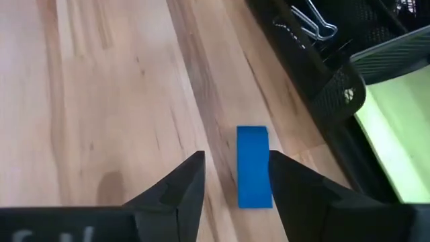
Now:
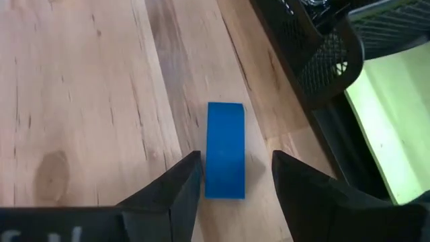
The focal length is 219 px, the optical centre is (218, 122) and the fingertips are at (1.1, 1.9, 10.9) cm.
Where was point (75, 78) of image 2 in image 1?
[125, 110]
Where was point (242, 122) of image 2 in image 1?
[266, 142]
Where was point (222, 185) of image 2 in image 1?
[254, 196]
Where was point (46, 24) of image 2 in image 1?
[101, 67]
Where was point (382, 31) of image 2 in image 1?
[383, 63]
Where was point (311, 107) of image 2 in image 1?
[325, 128]
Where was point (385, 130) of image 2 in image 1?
[393, 146]
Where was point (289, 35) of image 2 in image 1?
[303, 69]
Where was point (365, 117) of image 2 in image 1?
[373, 135]
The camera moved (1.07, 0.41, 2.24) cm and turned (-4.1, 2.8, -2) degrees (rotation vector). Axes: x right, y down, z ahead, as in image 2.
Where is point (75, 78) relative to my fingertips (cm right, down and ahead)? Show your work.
In image 1: (125, 110)
Lens distortion: small
With the camera's turn undone = (125, 110) rotated by (4.1, -2.8, 2) degrees = (112, 90)
Disparity in x = 112 − 75 = 37 px
Pixels from centre = 112 − 218 = -106 px
Depth = (focal length × move right − pixels from centre × move ahead) / disparity = (219 × 1.07 − (-106) × 2.24) / 37 = (234.33 − (-237.44)) / 37 = 471.77 / 37 = 12.8 cm
Right of the camera = (x − centre x) × depth / focal length = (75 − 218) × 12.8 / 219 = -8.4 cm
Down from the camera = (y − centre y) × depth / focal length = (78 − 122) × 12.8 / 219 = -2.6 cm
From the fingertips = (right, down, depth) − fingertips = (-8.4, -2.6, 12.8) − (1.1, 1.9, 10.9) = (-9.5, -4.5, 1.9) cm
Would closing now pinch that exact spot? no
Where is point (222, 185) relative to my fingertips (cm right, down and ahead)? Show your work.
In image 1: (254, 196)
Lens distortion: small
With the camera's turn undone = (254, 196) rotated by (4.1, -2.8, 2) degrees = (240, 179)
Disparity in x = 240 − 222 = 18 px
Pixels from centre = 240 − 218 = 22 px
Depth = (focal length × move right − pixels from centre × move ahead) / disparity = (219 × 1.07 − 22 × 2.24) / 18 = (234.33 − 49.28) / 18 = 185.05 / 18 = 10.3 cm
Right of the camera = (x − centre x) × depth / focal length = (222 − 218) × 10.3 / 219 = 0.2 cm
Down from the camera = (y − centre y) × depth / focal length = (185 − 122) × 10.3 / 219 = 3.0 cm
From the fingertips = (right, down, depth) − fingertips = (0.2, 3.0, 10.3) − (1.1, 1.9, 10.9) = (-0.9, 1.1, -0.6) cm
Would closing now pinch that exact spot? yes
